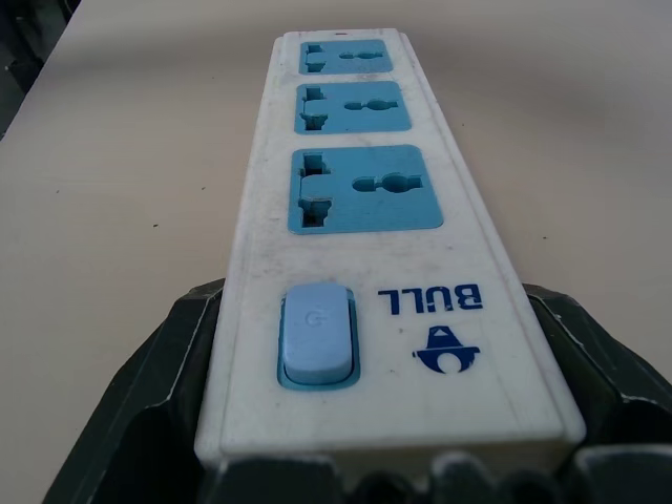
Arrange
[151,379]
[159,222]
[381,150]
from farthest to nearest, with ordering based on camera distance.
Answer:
[159,222], [381,150], [151,379]

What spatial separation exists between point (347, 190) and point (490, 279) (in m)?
0.04

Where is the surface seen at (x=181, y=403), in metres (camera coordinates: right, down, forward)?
(-0.021, 0.022, 0.058)

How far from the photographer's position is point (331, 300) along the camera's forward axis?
2.71 inches

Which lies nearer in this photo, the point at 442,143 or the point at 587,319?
the point at 587,319

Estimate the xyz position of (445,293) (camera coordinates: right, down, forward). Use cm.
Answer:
(2.0, 0.7, 7.2)

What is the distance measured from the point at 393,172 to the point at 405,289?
0.04 metres

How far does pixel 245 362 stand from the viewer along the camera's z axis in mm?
65

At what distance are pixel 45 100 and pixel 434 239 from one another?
0.23 m

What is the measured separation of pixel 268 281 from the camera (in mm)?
75

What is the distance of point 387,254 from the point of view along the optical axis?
0.08 metres

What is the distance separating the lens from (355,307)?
0.232 feet

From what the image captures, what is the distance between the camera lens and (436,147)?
0.352 feet

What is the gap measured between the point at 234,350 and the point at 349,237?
0.03m

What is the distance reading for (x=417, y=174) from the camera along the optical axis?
98 millimetres

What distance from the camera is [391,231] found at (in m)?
0.08

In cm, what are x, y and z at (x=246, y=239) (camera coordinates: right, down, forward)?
(-1.7, -0.2, 8.4)

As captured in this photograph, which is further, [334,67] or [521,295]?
[334,67]

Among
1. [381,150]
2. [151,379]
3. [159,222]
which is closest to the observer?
[151,379]

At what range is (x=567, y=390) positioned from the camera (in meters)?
0.06

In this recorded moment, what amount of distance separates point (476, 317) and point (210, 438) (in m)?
0.04

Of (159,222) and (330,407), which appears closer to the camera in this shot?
(330,407)
